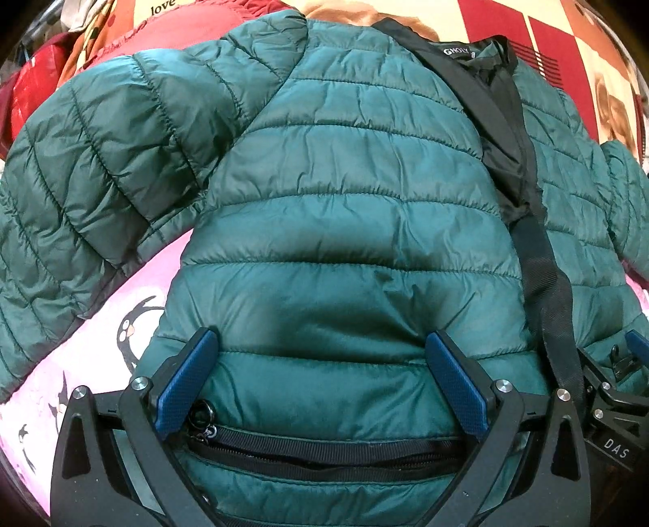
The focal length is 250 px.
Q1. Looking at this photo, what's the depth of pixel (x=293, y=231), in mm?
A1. 129 millimetres

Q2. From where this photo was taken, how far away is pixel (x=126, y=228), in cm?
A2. 13.5 centimetres

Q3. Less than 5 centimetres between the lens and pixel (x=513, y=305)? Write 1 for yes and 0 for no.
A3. 0

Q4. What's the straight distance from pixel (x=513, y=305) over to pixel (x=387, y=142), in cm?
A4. 12.5 centimetres

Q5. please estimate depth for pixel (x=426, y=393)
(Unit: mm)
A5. 81 millimetres

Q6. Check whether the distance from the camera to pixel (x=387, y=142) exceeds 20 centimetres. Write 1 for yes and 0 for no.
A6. 0

